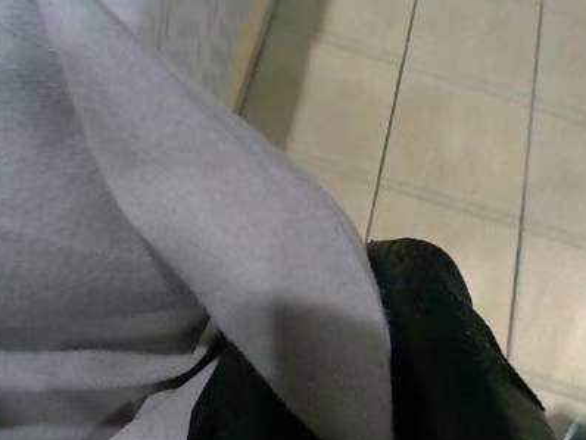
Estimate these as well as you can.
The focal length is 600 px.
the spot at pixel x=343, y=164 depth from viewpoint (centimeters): 74.0
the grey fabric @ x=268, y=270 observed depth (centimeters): 6.3
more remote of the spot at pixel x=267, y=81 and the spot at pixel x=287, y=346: spot at pixel x=267, y=81
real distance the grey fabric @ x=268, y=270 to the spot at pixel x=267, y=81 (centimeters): 72.5
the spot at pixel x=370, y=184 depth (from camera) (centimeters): 73.7
